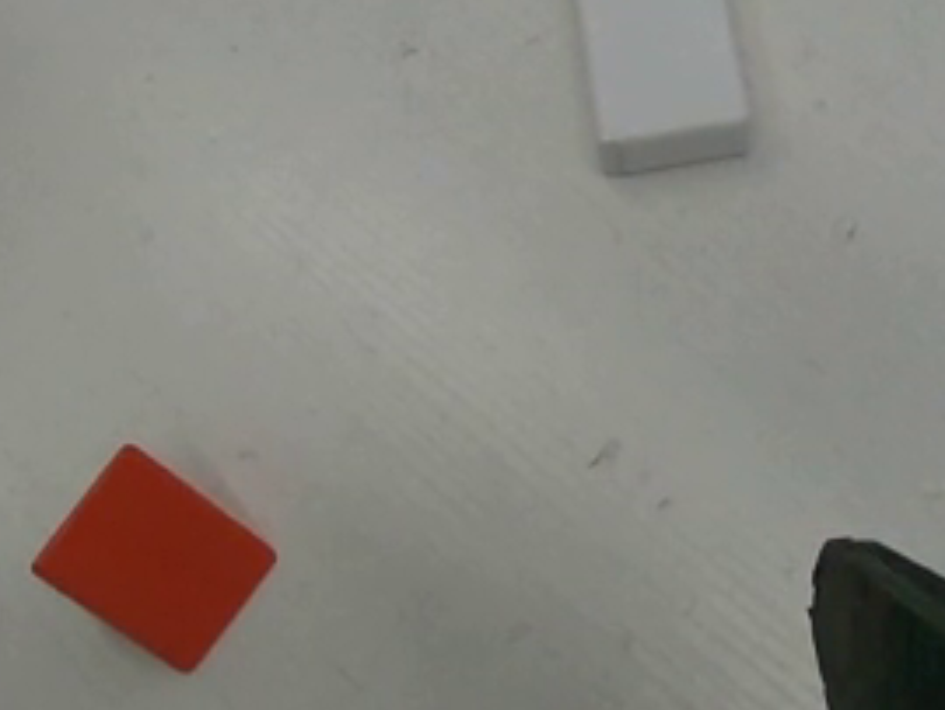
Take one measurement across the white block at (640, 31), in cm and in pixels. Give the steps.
Real size ≈ 2.8 cm
Opposite edges: (587, 40), (725, 17)
Size in the image = √((725 - 587)² + (40 - 17)²) = 140 px
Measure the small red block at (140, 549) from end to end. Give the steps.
Real size ≈ 3.6 cm
Opposite edges: (79, 506), (232, 615)
Size in the image = √((232 - 79)² + (615 - 506)²) = 188 px
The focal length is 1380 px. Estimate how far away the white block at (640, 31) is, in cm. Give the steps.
Depth = focal length · real size / size in the image = 1380 · 2.8 / 140 = 27.6 cm
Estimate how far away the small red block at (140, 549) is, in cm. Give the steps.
Depth = focal length · real size / size in the image = 1380 · 3.6 / 188 = 26.4 cm
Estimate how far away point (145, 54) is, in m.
0.32
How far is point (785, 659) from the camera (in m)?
0.24
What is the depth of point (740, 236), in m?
0.27
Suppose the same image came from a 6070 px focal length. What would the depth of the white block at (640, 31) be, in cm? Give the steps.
Depth = focal length · real size / size in the image = 6070 · 2.8 / 140 = 121.4 cm
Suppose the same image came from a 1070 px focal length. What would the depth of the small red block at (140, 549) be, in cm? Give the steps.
Depth = focal length · real size / size in the image = 1070 · 3.6 / 188 = 20.5 cm
